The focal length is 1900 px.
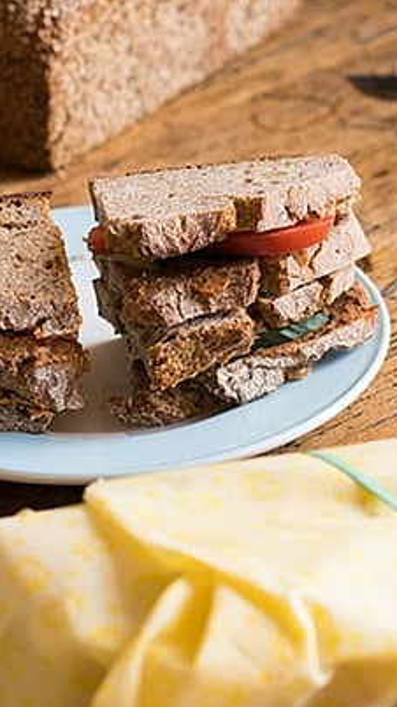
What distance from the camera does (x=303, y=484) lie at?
3.22 ft

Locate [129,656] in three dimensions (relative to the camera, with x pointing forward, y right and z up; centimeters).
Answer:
(87, -3, -14)

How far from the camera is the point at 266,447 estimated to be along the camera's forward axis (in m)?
1.14

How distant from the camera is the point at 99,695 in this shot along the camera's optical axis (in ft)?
2.84

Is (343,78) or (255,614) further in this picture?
(343,78)

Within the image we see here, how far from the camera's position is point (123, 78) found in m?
1.59

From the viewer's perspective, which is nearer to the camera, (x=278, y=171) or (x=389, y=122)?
(x=278, y=171)

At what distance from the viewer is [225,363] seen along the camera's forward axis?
45.9 inches

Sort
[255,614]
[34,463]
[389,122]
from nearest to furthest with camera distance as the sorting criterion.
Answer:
[255,614] → [34,463] → [389,122]

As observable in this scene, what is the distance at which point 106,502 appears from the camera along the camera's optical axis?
939 millimetres

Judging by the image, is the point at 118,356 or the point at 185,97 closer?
the point at 118,356

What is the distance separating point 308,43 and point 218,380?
66 centimetres

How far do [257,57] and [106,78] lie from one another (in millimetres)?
208

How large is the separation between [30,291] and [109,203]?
3.2 inches

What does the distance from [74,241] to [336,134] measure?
33 cm

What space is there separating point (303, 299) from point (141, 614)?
0.34m

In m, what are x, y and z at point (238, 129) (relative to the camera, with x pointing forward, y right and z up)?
(1.61, 0.03, 0.19)

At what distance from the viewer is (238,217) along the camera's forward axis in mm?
1164

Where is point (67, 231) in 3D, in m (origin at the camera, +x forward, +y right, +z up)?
(1.37, -0.09, 0.09)

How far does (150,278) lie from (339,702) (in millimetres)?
343

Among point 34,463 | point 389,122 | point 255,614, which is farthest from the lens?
point 389,122

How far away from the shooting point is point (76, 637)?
2.90 feet

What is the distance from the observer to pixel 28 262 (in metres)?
1.21
